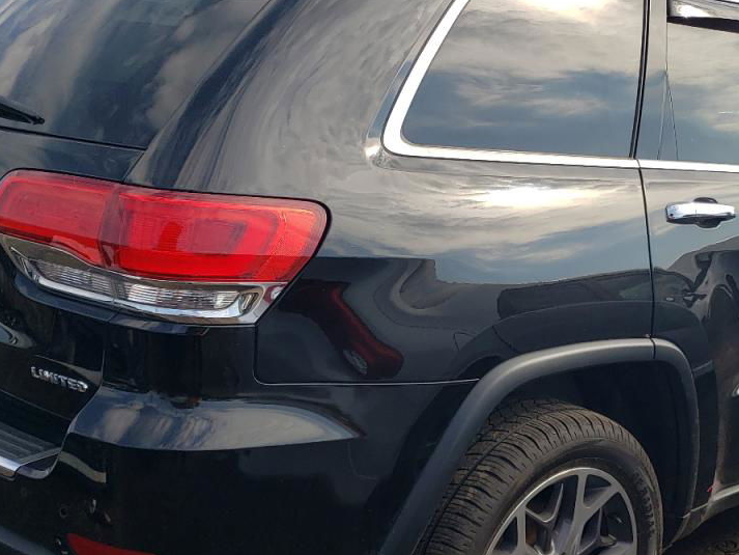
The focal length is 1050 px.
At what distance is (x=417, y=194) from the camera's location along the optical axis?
2.11 metres

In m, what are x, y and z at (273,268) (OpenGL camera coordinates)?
(-0.17, 0.02, -1.90)

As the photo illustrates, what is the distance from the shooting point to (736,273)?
2.72m

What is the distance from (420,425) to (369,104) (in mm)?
647

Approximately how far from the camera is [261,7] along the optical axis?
215cm

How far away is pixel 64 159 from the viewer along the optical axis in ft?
6.84

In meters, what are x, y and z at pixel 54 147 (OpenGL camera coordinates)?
(-0.61, 0.25, -2.13)

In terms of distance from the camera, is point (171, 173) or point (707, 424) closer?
point (171, 173)

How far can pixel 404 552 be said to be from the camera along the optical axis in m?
2.08

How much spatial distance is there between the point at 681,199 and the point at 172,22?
129cm

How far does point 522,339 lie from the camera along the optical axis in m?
2.21

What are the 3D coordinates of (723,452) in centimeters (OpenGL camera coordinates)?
(100, -49, -285)

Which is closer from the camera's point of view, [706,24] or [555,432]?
[555,432]

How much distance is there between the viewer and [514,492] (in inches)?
87.4

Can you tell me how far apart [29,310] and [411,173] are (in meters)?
0.78

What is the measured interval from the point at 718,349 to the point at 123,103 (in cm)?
160

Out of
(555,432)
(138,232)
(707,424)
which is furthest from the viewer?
(707,424)

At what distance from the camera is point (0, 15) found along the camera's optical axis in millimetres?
2683

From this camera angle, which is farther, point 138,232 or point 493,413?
point 493,413

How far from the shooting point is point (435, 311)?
2.07m

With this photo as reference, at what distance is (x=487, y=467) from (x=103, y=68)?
114 centimetres

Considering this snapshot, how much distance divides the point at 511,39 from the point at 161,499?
128cm

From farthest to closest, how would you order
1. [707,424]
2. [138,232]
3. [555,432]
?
[707,424]
[555,432]
[138,232]
